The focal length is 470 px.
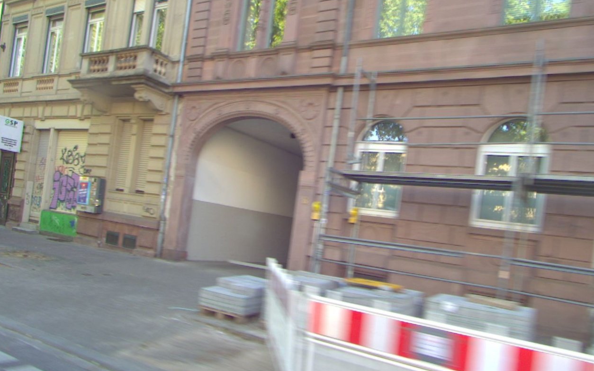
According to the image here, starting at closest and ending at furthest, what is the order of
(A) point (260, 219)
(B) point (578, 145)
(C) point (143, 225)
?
(B) point (578, 145) < (C) point (143, 225) < (A) point (260, 219)

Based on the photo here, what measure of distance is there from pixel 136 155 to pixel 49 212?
4.53m

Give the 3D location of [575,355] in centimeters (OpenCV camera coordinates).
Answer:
(424, 249, 687)

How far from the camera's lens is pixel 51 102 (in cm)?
1642

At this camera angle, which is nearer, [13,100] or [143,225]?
[143,225]

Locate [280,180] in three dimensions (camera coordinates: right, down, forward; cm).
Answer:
(-58, -14, 1656)

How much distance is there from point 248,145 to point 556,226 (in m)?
9.49

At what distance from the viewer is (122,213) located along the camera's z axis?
13828 mm

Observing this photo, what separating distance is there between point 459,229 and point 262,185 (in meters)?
8.25

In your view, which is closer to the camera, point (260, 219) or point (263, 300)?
point (263, 300)

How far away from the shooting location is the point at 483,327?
5.52m

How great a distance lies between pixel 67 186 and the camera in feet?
52.2

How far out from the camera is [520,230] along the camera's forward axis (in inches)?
328

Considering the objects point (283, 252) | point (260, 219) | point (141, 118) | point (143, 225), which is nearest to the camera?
point (143, 225)

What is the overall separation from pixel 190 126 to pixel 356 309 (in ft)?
27.6

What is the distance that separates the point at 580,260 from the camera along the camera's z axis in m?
7.56

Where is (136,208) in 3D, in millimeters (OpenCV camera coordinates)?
(-4643, 654, 13556)

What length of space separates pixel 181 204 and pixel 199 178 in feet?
3.44

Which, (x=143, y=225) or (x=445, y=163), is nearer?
(x=445, y=163)

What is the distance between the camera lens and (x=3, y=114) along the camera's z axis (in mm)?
18130

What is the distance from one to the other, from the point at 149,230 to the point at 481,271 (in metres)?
8.75

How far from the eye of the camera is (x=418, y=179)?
26.6ft

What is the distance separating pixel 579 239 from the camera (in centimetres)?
763
